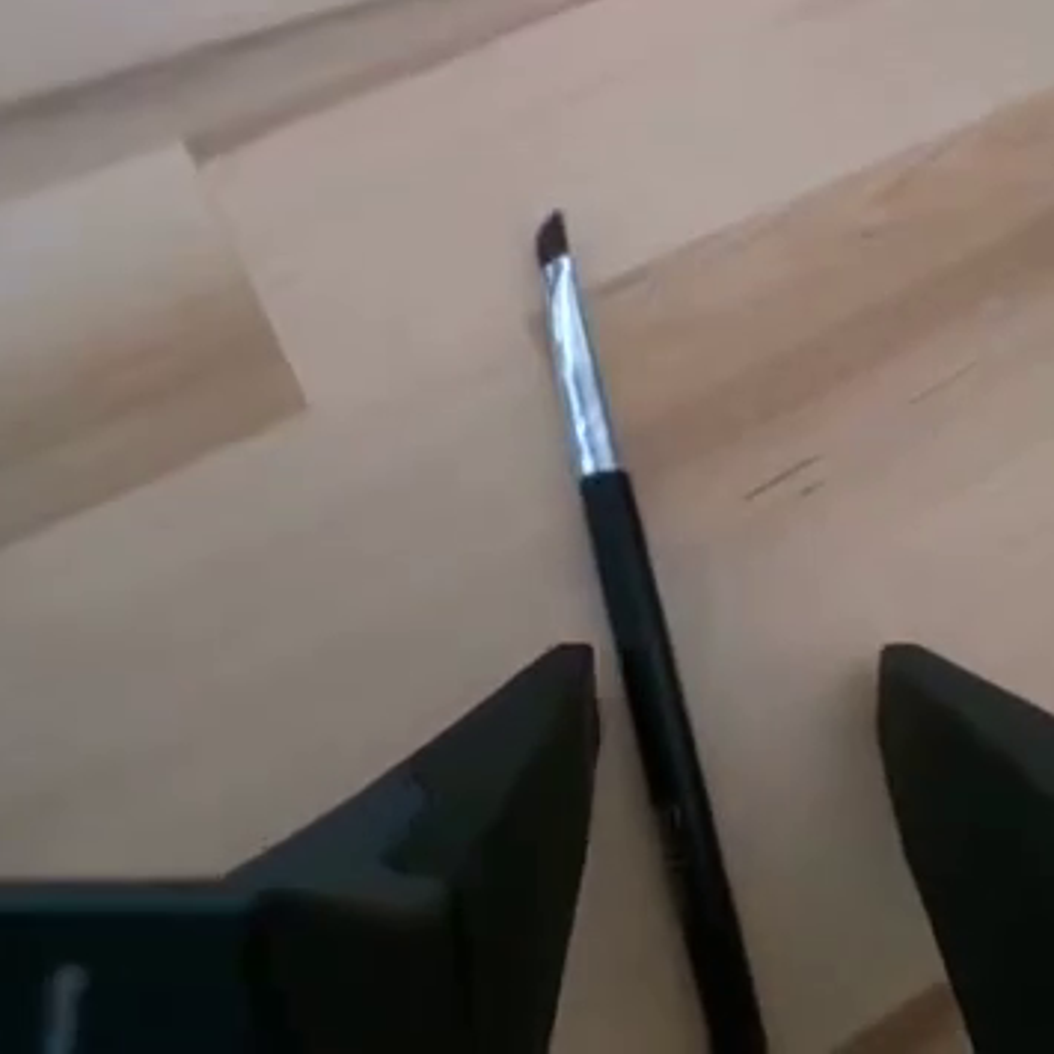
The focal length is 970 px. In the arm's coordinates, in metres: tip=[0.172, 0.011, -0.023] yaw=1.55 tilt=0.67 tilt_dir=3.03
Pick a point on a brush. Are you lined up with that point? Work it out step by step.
Brush: pixel (645, 627)
Going straight down, the gripper lands at: (744, 696)
Error right in the picture ~ -0.012 m
Error up in the picture ~ 0.007 m
Picture right, in the arm's axes = (cos(yaw), sin(yaw)) = (cos(1.55), sin(1.55)) = (0.021, 1.000)
Picture up, in the arm's axes = (-sin(yaw), cos(yaw)) = (-1.000, 0.021)
Move = error right * picture right + error up * picture up = -0.012 * (0.021, 1.000) + 0.007 * (-1.000, 0.021) = (-0.007, -0.012) m
Target = tip + move = (0.172, 0.011) + (-0.007, -0.012) = (0.165, -0.001) m
Distance to move = sqrt((-0.007)**2 + (-0.012)**2) = 0.014 m
Lined up (within 0.02 m)? 0.014 < 0.02, so yes
